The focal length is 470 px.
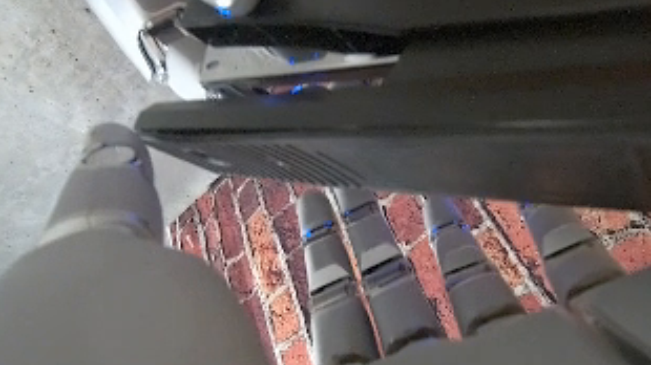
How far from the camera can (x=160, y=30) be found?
0.633 ft

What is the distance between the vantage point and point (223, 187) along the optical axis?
1.061m

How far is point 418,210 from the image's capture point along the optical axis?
708 mm

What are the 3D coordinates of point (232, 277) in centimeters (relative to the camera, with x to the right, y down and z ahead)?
(-18.7, 17.8, 92.5)

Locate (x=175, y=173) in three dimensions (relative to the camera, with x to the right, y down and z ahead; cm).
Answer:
(-34.0, -1.6, 107.0)

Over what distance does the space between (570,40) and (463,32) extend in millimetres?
18

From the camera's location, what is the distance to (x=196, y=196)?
1130 millimetres

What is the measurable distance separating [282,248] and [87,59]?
1.528 ft

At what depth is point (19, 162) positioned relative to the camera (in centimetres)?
94.9

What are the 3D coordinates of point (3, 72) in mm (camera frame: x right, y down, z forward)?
(-555, -171, 833)

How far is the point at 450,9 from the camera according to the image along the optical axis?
90 mm

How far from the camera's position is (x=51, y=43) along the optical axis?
82.6 centimetres

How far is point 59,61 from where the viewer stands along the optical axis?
0.850m

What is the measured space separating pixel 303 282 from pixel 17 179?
0.641 metres

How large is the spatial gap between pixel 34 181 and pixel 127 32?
94.7 centimetres

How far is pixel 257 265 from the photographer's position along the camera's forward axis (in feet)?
2.912
